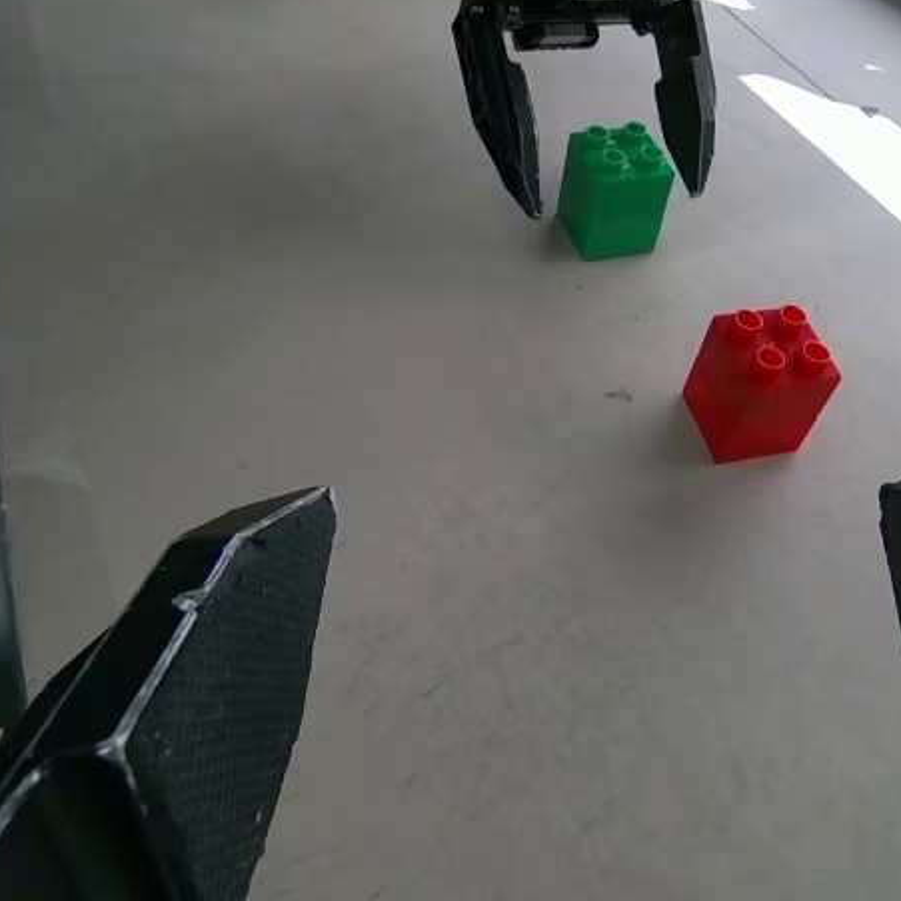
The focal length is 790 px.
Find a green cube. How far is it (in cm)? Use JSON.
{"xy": [616, 190], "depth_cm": 25.9}
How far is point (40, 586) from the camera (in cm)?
18.4
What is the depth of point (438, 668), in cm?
18.4
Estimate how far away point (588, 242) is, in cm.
27.4
